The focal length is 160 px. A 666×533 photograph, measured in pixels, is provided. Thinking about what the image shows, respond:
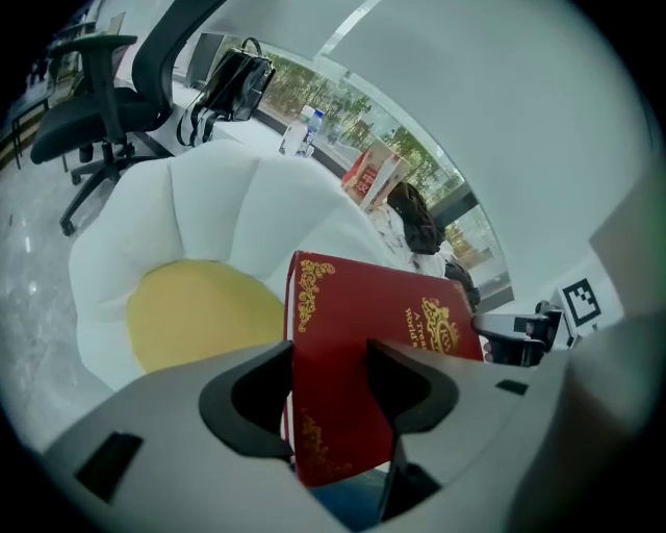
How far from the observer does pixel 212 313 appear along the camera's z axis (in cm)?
31.6

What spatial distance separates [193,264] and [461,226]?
1.316m

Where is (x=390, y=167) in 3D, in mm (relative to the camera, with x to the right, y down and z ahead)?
(216, -367, 506)

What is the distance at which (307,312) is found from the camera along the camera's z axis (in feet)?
0.317

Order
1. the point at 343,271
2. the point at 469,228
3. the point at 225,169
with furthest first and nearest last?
the point at 469,228
the point at 225,169
the point at 343,271

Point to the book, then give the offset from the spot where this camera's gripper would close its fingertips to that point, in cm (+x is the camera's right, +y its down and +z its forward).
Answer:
[385,323], offset (3.0, -1.2, -0.4)

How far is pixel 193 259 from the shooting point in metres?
0.346

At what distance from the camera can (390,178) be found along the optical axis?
543mm

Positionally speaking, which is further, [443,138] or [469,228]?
[469,228]

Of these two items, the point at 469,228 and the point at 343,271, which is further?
the point at 469,228

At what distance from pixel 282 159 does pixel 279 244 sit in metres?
0.226

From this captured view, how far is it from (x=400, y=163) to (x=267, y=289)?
643 millimetres

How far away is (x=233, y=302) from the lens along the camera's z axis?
1.195 feet

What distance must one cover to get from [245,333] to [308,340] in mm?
343

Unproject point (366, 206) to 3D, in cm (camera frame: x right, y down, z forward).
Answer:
(14.1, -24.3, 61.2)

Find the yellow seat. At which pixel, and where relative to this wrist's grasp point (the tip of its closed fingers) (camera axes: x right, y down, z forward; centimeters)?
(198,311), offset (-32.3, 5.5, 18.5)

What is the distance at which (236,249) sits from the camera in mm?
392

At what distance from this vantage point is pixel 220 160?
30.0cm

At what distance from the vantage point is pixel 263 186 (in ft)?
1.162
